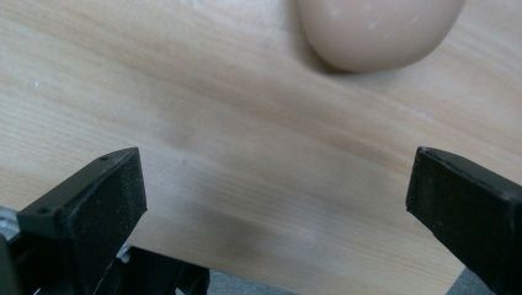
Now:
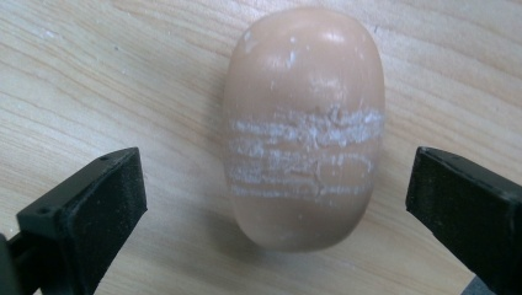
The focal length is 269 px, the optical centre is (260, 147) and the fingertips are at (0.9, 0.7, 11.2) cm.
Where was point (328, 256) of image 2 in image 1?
[400, 103]
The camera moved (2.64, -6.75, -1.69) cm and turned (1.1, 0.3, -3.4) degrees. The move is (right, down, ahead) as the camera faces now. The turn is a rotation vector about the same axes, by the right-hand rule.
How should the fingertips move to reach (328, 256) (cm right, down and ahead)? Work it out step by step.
In image 1: (400, 103)
Lens distortion: small
With the camera's turn undone = (400, 103) rotated by (-1.1, -0.3, 3.4) degrees = (400, 117)
Shift in y = 117 - 256 = -139 px
Pixels from centre = 117 - 147 = -30 px
Depth = (focal length * move down - pixels from centre * move ahead) / shift = (269 * (-6.75) - (-30) * (-1.69)) / (-139) = (-1815.75 - 50.7) / (-139) = -1866.45 / (-139) = 13.4 cm
Right of the camera = (x - centre x) * depth / focal length = (328 - 260) * 13.4 / 269 = 3.4 cm
Down from the camera = (y - centre y) * depth / focal length = (256 - 147) * 13.4 / 269 = 5.4 cm
From the fingertips = (right, down, depth) - fingertips = (3.4, 5.4, 13.4) - (0.9, 0.7, 11.2) = (2.5, 4.7, 2.2) cm
If I closed now, would that point be between the fingertips? no
